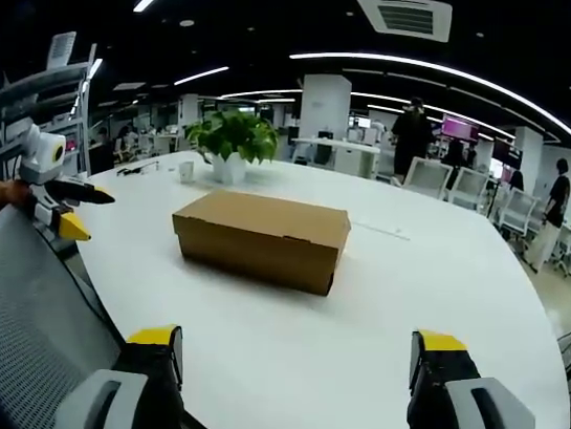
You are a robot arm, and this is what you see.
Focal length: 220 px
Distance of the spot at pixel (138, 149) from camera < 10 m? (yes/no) Yes
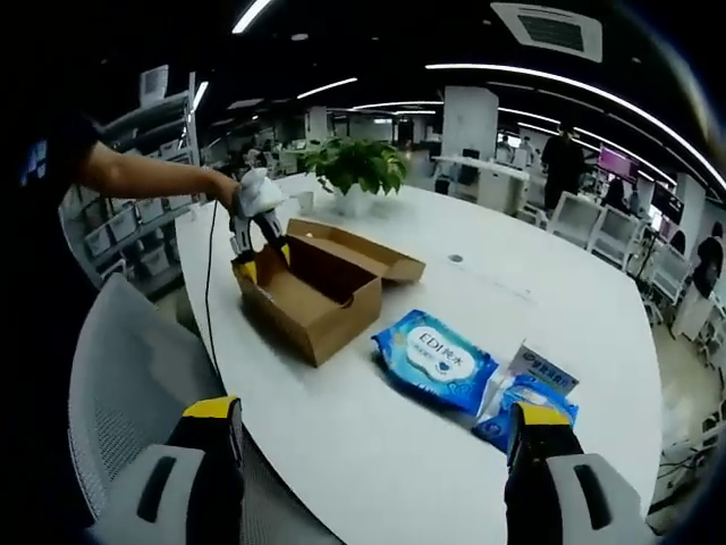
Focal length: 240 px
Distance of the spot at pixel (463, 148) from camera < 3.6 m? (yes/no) No
